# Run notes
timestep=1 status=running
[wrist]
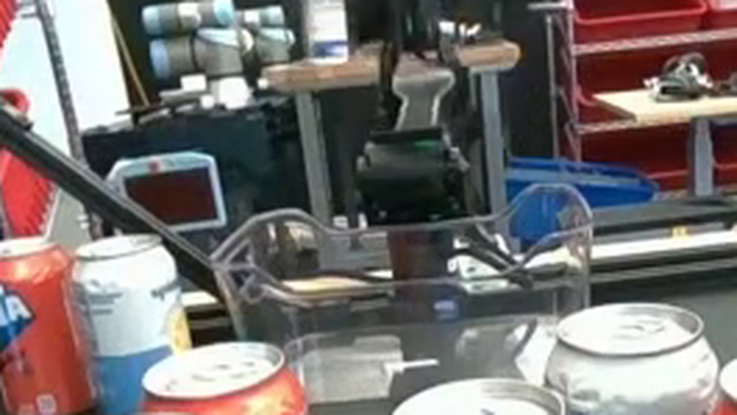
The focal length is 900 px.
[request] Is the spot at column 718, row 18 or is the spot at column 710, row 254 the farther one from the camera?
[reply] the spot at column 718, row 18
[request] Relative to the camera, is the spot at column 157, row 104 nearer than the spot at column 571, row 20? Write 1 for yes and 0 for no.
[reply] 1
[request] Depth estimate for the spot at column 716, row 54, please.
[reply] 3.56 m
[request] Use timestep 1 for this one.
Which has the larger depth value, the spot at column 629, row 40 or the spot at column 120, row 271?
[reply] the spot at column 629, row 40
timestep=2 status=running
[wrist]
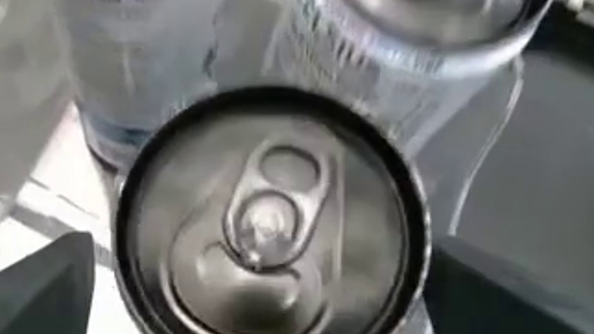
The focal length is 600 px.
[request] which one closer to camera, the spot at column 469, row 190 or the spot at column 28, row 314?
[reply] the spot at column 28, row 314
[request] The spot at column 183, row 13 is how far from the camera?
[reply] 0.15 m
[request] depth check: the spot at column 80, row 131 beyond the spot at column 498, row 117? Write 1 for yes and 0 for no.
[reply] 0
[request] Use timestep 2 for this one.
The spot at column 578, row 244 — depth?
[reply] 0.31 m
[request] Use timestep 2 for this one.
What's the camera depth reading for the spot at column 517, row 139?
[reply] 0.32 m
